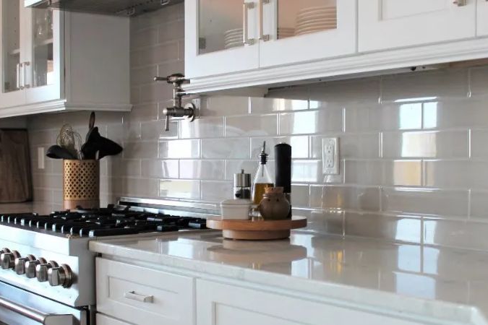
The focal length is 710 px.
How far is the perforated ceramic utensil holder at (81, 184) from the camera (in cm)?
319.1
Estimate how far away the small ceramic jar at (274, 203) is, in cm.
211.5
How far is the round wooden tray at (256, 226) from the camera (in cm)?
208.6
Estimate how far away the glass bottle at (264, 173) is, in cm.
223.2
